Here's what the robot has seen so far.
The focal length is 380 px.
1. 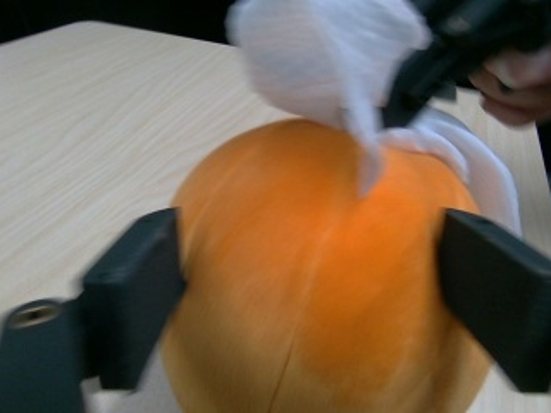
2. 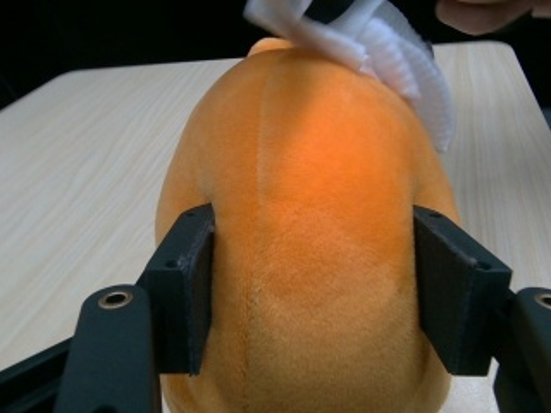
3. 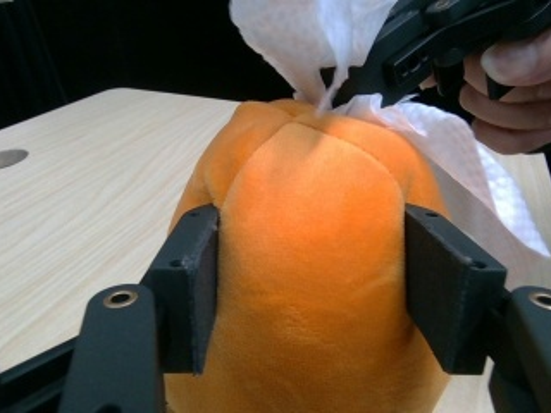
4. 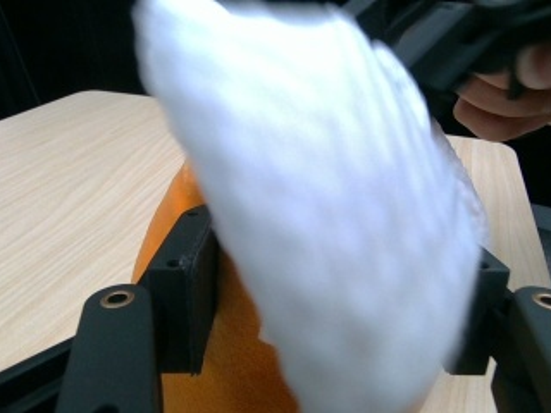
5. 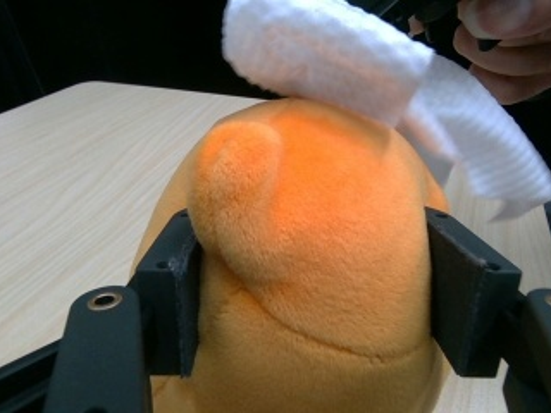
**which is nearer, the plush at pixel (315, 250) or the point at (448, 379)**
the plush at pixel (315, 250)

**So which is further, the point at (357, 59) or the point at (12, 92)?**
the point at (12, 92)

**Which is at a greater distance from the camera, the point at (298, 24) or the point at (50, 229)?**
the point at (50, 229)

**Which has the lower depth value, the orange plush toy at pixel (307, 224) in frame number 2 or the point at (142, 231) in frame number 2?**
the orange plush toy at pixel (307, 224) in frame number 2

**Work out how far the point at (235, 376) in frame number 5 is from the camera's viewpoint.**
3in

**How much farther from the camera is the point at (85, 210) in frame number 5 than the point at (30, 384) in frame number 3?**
9in

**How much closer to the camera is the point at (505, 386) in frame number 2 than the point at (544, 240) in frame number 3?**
8in

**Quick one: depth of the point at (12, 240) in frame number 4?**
11in

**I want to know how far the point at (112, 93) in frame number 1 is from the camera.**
14in

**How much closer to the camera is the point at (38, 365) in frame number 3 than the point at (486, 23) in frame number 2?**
4in

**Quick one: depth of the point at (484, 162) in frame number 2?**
10in

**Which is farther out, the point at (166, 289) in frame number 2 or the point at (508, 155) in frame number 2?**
the point at (508, 155) in frame number 2

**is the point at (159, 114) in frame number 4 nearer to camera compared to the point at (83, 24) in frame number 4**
yep

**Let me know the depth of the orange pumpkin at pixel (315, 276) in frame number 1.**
4in

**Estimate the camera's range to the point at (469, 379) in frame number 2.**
6in

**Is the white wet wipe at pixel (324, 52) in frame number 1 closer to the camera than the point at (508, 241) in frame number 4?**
yep

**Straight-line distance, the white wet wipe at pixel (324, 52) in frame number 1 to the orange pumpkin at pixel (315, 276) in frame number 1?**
2in

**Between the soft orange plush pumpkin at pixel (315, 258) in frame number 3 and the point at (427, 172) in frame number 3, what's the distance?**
2in

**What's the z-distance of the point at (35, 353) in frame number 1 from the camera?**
2in

